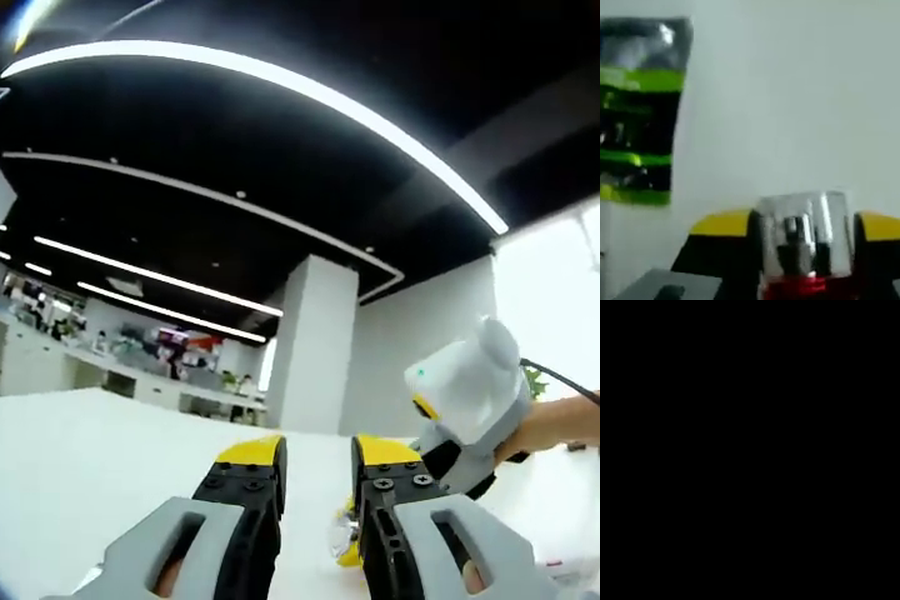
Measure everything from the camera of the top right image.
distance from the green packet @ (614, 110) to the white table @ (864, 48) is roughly 24 centimetres
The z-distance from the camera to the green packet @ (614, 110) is 17 centimetres.
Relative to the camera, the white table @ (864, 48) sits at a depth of 24 centimetres.
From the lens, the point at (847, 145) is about 18 centimetres away.
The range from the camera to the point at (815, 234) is 9 centimetres.
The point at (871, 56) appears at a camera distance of 23 centimetres.
